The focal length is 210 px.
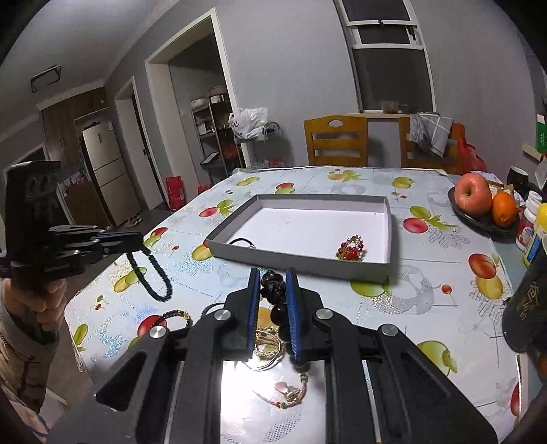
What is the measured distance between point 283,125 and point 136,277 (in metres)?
1.395

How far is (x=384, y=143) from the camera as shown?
114.7cm

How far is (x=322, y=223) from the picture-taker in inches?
15.60

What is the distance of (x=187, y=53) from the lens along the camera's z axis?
2.007 m

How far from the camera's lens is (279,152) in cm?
155.8

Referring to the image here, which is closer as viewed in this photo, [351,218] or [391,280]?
[391,280]

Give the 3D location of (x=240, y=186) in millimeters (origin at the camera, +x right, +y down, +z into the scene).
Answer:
(-101, -123, 687)

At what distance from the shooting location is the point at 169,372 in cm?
5.5

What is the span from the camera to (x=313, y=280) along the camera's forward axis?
278 mm

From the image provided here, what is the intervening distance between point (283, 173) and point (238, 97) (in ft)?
3.742

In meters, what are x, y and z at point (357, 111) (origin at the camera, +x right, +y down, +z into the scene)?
(0.551, -0.722, 1.130)

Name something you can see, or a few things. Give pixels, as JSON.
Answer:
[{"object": "pink cord charm", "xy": [291, 396]}]

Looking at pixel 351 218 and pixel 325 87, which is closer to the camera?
pixel 351 218

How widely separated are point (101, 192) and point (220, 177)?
6.624 feet

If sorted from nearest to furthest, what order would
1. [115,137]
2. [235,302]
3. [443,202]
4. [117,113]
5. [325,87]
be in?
[235,302]
[443,202]
[325,87]
[117,113]
[115,137]

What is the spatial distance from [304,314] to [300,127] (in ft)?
4.884

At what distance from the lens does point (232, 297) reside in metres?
0.095

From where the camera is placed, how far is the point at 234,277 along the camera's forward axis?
31.5cm
